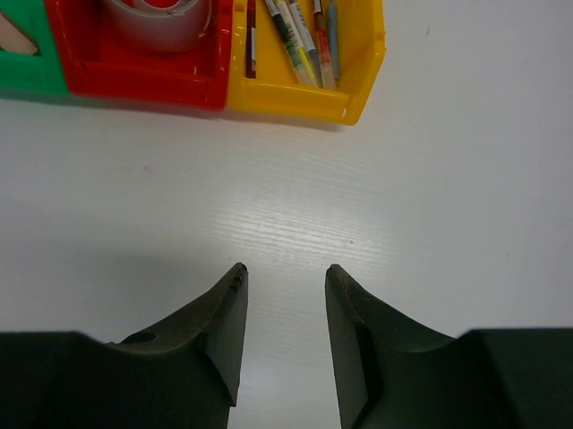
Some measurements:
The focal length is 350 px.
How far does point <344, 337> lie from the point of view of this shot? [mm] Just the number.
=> 96
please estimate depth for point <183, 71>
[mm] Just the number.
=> 312
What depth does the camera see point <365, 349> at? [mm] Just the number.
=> 70
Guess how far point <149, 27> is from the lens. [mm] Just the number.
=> 261
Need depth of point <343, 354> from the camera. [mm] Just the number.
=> 97
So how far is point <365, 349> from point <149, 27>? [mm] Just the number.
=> 283
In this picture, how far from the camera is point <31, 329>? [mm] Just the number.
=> 275
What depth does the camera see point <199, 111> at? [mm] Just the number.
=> 316
